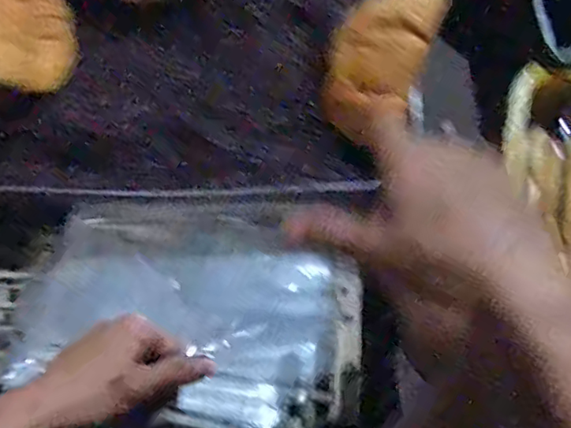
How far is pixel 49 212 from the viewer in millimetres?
540

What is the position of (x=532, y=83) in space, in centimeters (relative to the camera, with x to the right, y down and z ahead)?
(29.0, -15.4, 68.7)

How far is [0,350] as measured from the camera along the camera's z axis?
51.8 centimetres

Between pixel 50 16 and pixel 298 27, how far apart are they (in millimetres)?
225

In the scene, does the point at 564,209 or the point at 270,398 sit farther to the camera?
the point at 564,209

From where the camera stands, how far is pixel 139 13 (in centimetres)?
53.6

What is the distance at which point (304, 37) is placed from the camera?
1.852 ft

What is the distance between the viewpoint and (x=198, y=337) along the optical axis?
51.0 centimetres

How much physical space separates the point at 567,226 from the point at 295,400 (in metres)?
0.399

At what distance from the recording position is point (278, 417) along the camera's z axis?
0.488 metres

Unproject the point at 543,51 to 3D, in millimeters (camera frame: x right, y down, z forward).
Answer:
(302, -191, 688)

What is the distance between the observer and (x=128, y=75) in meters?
0.539

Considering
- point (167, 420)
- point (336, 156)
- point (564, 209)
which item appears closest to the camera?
point (167, 420)

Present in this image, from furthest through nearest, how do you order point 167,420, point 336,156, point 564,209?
point 564,209 → point 336,156 → point 167,420

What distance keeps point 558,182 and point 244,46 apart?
0.408 metres

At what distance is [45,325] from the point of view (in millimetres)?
523

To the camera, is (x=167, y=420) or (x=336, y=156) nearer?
(x=167, y=420)

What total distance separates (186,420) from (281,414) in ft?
0.258

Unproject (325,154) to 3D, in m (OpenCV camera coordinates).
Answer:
(0.036, -0.054, 0.530)

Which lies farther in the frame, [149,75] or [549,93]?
[549,93]

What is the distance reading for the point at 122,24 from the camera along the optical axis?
534 millimetres

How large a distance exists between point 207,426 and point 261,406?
0.048m

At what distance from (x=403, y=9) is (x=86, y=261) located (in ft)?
1.172
